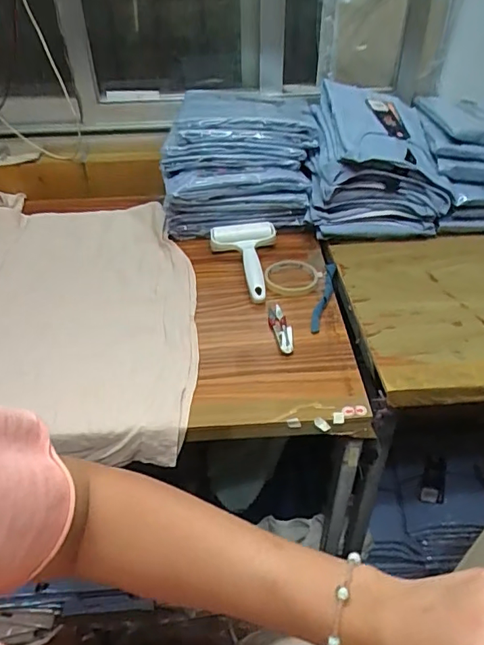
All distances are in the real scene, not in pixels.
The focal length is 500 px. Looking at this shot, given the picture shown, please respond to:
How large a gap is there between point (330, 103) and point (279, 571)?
853mm

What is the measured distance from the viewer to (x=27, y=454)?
30.0 cm

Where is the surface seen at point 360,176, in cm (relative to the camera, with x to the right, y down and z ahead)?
(20.2, -24.8, 84.8)

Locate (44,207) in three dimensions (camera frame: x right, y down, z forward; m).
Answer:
(-0.424, -0.246, 1.067)

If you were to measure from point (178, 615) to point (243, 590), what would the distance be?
3.527ft

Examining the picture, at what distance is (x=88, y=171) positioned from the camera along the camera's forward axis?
1039 mm

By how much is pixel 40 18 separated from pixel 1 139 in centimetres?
29.8

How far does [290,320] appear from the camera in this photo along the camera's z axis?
29.50 inches

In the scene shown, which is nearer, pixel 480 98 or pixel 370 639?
pixel 370 639

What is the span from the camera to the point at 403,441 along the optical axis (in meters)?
1.208

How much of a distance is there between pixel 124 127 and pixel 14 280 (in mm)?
413

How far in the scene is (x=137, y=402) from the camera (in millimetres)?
628

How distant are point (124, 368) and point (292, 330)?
248 mm

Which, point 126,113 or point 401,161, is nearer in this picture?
point 401,161

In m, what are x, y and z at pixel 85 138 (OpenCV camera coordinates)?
(-0.340, -0.398, 1.080)

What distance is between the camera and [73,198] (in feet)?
3.497

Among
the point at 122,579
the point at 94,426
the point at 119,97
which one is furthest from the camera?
the point at 119,97

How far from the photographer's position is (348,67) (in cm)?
103.1

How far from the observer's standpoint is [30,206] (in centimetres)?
106.5

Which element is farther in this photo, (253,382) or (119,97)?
(119,97)

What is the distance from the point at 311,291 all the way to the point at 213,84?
573mm

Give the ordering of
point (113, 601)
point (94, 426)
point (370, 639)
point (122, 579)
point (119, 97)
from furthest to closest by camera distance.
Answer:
1. point (113, 601)
2. point (119, 97)
3. point (94, 426)
4. point (122, 579)
5. point (370, 639)

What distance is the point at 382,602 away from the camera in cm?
27.9
